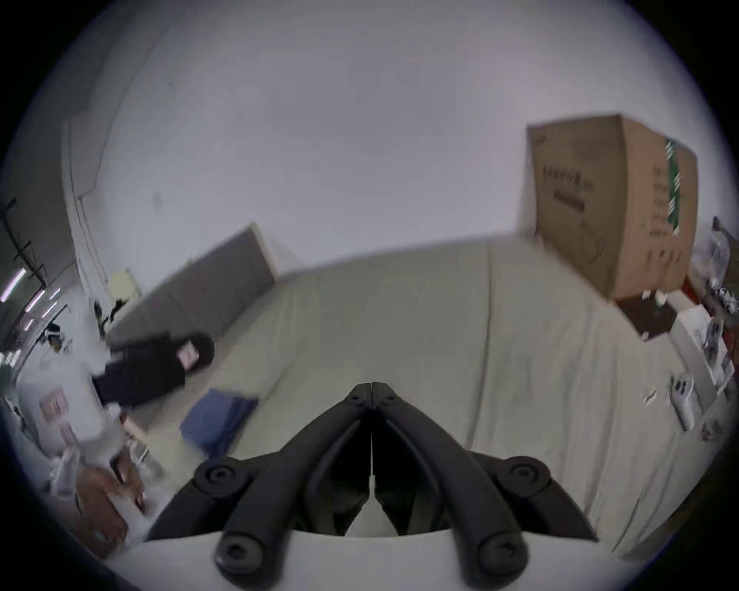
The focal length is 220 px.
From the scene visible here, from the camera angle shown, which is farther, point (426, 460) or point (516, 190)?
point (516, 190)

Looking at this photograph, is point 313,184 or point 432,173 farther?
point 313,184

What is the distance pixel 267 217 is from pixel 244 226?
0.722ft

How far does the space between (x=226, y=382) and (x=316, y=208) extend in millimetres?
915

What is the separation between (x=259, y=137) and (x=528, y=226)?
1.47 m

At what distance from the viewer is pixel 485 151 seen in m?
0.73

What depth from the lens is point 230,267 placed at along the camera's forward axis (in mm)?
984

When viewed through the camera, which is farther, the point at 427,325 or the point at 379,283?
the point at 379,283

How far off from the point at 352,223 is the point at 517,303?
0.85 m

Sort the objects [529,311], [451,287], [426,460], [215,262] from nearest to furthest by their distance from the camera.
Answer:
[426,460] < [529,311] < [451,287] < [215,262]

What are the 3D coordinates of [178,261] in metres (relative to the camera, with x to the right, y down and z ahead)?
(-1.927, -0.344, 1.633)

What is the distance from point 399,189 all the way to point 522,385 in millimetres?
910

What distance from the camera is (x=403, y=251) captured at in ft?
3.50

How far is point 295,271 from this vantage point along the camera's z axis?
1.34m

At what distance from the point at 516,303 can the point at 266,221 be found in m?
1.31

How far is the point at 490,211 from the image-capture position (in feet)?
2.87

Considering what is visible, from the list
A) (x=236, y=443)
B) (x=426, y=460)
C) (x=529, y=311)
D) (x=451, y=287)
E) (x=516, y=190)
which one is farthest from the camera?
(x=516, y=190)

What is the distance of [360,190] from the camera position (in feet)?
3.19

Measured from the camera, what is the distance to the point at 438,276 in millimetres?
770

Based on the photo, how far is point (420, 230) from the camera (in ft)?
3.34

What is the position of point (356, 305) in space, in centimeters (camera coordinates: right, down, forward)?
(-4.6, 3.3, 76.7)

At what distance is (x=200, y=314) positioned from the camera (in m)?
0.79

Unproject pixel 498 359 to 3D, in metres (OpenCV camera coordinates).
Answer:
(0.276, 0.137, 0.401)
